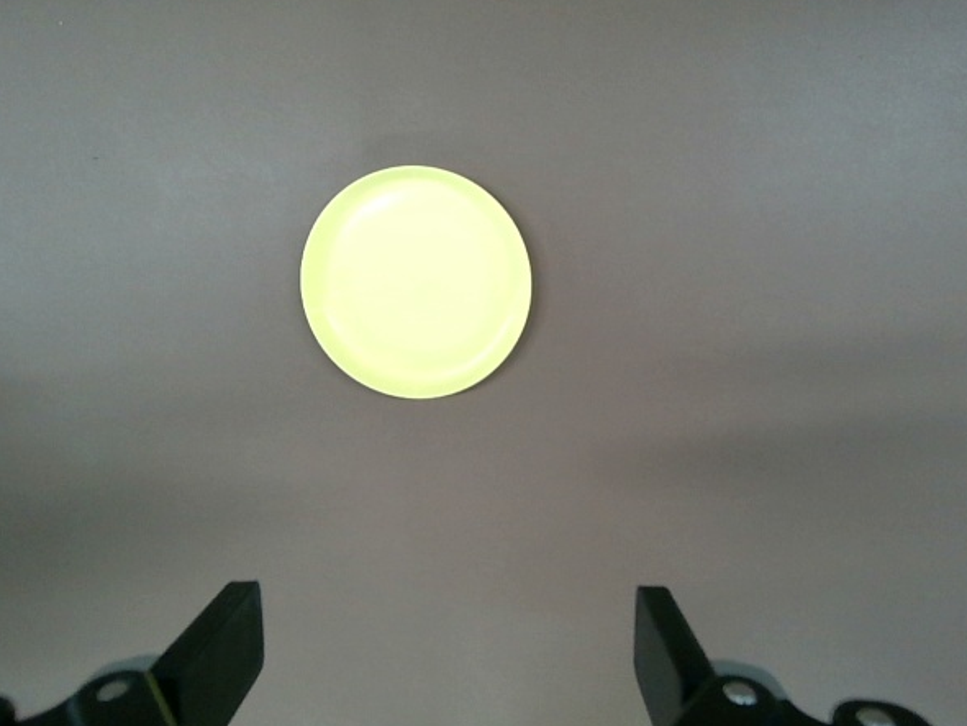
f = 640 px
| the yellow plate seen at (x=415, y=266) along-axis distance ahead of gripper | 0.37 m. |
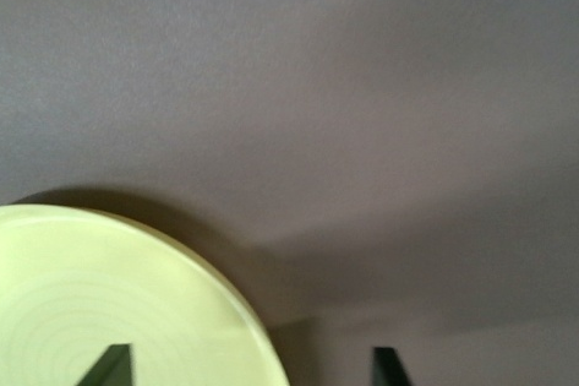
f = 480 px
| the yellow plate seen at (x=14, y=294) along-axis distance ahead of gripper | 0.03 m. |
